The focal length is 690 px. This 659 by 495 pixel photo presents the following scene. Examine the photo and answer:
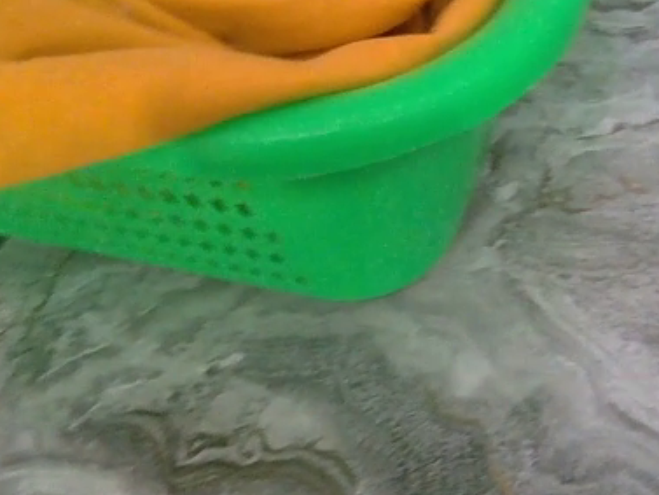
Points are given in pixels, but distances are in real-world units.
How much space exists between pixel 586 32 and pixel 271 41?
17.8 centimetres

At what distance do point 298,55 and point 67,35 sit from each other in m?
0.063

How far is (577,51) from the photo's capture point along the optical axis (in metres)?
0.285

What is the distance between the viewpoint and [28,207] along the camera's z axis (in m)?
0.226

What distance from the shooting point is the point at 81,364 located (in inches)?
8.77

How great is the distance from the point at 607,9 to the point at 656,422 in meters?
0.203

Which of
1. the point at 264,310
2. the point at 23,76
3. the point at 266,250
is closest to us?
the point at 23,76

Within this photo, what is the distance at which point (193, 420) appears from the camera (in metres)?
0.201

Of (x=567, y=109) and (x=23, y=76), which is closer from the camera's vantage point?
(x=23, y=76)

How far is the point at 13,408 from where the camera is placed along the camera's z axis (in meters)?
0.216

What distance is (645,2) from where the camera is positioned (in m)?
0.300

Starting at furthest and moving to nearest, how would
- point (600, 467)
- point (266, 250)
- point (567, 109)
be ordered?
point (567, 109)
point (266, 250)
point (600, 467)

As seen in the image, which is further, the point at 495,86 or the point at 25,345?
the point at 25,345

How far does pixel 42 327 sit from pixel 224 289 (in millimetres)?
62

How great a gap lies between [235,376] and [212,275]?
0.035 metres

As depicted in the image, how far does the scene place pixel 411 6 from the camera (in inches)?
7.19

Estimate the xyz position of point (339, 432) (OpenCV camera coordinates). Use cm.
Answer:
(0.3, 5.2, 18.9)

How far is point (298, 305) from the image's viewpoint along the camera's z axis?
22.2 centimetres

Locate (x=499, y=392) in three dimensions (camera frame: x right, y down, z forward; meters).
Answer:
(0.048, 0.041, 0.187)

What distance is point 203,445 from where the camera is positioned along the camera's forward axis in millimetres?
195

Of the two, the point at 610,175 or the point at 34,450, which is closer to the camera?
the point at 34,450

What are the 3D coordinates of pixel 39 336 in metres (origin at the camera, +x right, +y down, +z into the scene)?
(-0.095, 0.030, 0.234)

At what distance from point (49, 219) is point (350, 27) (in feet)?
0.381
